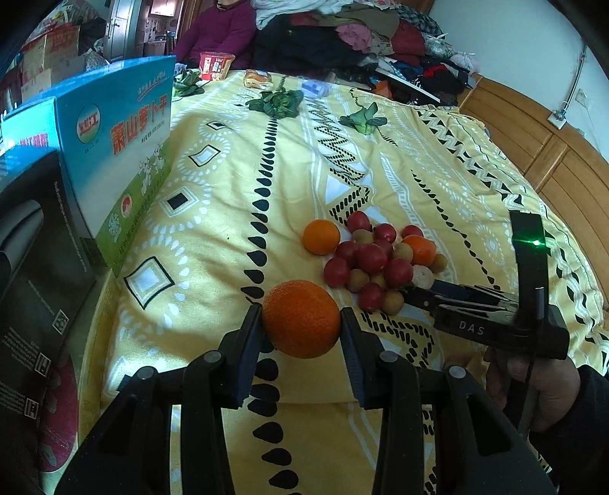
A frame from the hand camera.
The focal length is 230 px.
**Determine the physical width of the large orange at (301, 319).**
1.4 inches, roughly.

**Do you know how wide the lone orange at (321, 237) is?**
Around 1.4 inches across.

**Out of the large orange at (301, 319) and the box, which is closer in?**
The large orange sits closer.

